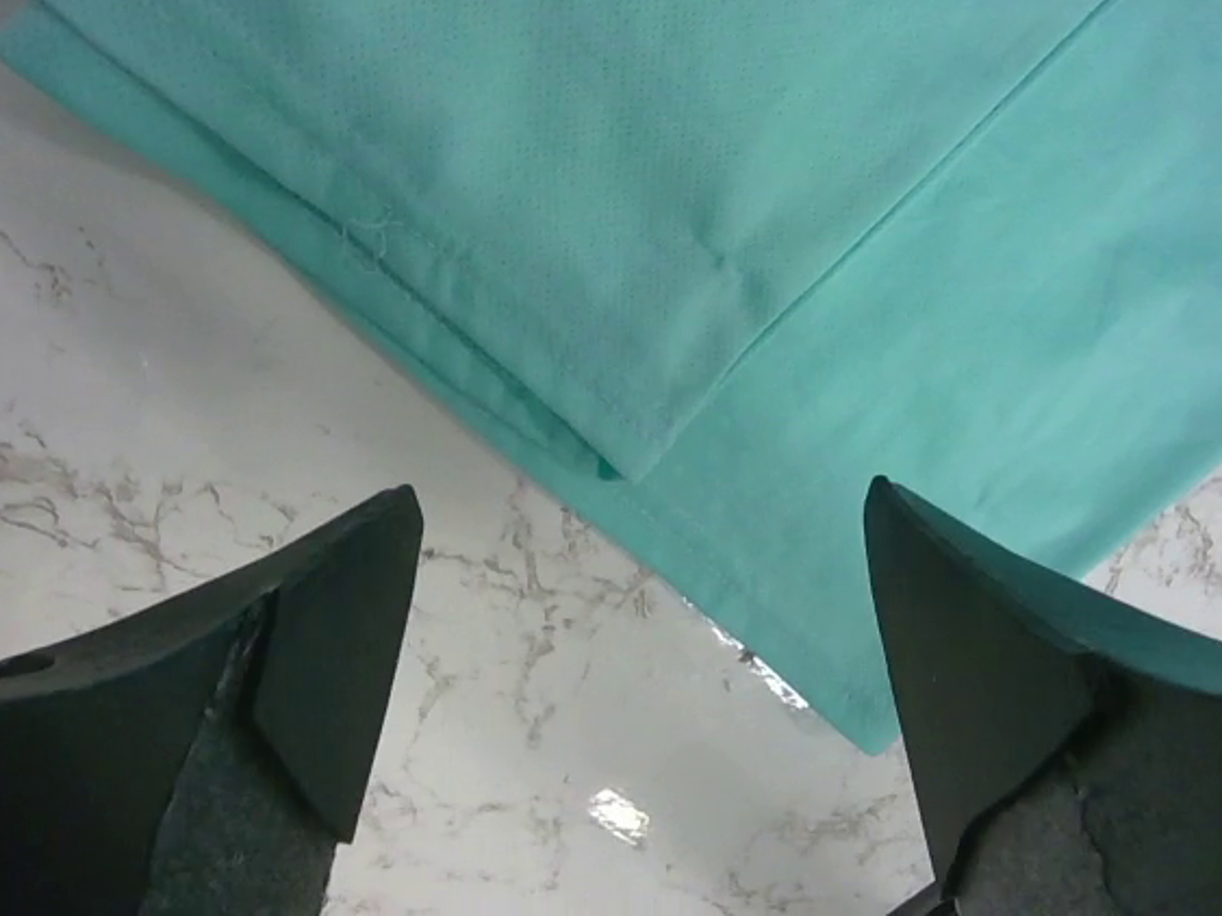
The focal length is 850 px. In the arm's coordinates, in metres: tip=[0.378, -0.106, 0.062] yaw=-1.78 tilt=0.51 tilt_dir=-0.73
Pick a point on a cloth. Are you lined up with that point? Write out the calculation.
Cloth: pixel (756, 194)
Spot straight below the gripper: (579, 387)
Offset right in the image ≈ 0.041 m
Offset up in the image ≈ 0.041 m
Image right, in the arm's axes = (cos(yaw), sin(yaw)) = (cos(-1.78), sin(-1.78)) = (-0.208, -0.978)
Image up, in the arm's axes = (-sin(yaw), cos(yaw)) = (0.978, -0.208)
Move = offset right × image right + offset up × image up = 0.041 × (-0.208, -0.978) + 0.041 × (0.978, -0.208) = (0.032, -0.049) m
Goal = tip + move = (0.378, -0.106) + (0.032, -0.049) = (0.410, -0.155) m
Length of the move = √(0.032² + (-0.049)²) = 0.059 m
Lined up (within 0.02 m)? 0.059 ≥ 0.02, so no
